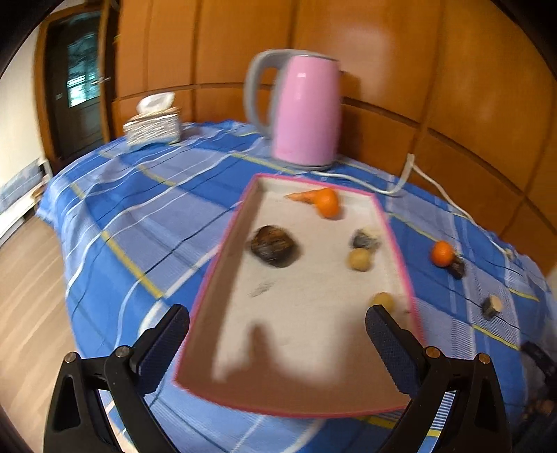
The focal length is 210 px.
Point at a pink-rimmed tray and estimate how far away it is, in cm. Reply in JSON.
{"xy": [277, 340], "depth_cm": 16.5}
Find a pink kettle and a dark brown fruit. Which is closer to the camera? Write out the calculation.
Pink kettle: at (302, 129), depth ~ 35.5 cm
Dark brown fruit: at (273, 246), depth ~ 21.4 cm
Compare the depths: 21.4 < 35.5
Closer: dark brown fruit
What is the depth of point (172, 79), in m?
0.607
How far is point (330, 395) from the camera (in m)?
0.131
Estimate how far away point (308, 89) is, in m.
0.304
